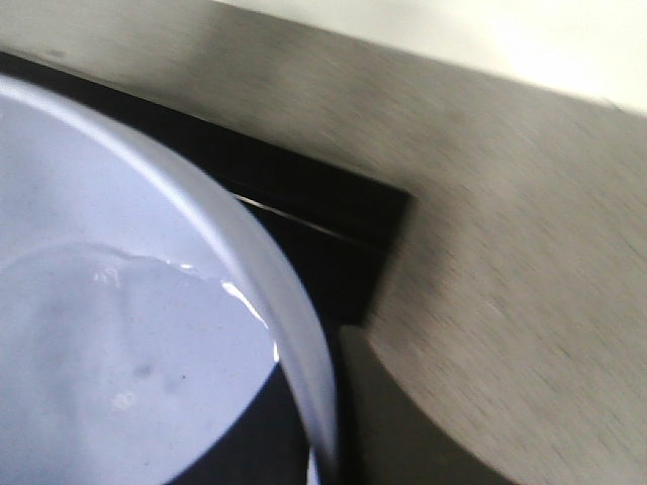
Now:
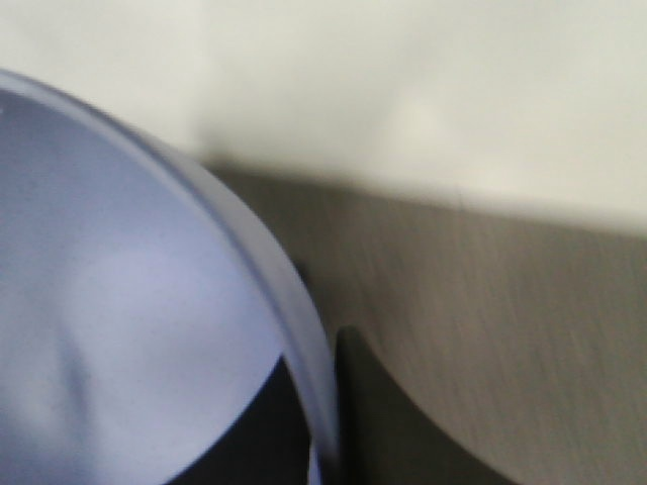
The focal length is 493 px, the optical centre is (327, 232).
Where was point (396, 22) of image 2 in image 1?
out of view
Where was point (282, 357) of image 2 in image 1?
on the gripper
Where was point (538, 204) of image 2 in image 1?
out of view
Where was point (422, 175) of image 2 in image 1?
[561, 91]
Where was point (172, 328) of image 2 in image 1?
hidden
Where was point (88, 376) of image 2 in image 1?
hidden
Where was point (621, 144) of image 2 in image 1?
out of view
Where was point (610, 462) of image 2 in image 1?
out of view
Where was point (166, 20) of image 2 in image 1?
out of view
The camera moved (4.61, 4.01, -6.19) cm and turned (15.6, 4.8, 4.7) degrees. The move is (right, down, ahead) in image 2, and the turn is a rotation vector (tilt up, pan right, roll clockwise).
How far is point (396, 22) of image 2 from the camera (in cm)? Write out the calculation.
In image 1: out of view, so can't triangulate
Depth ≈ 32.9 cm
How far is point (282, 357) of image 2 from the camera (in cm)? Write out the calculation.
In image 1: it moves with the camera, so can't triangulate
Depth ≈ 10.0 cm
